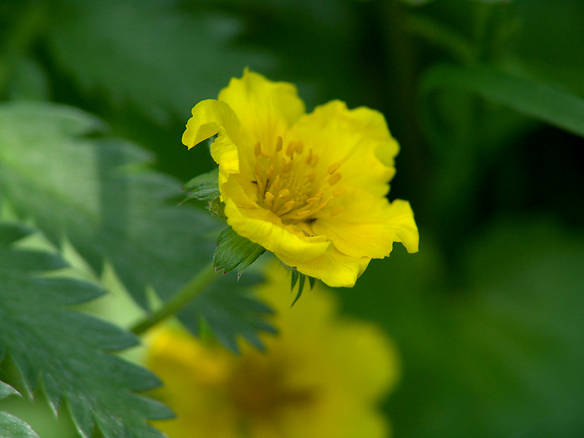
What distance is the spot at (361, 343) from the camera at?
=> 116mm.
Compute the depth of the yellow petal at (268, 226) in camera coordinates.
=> 71mm.
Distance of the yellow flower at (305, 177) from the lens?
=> 83mm.
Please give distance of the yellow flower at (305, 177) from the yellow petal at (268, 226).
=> 14mm.
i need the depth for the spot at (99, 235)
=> 91mm.
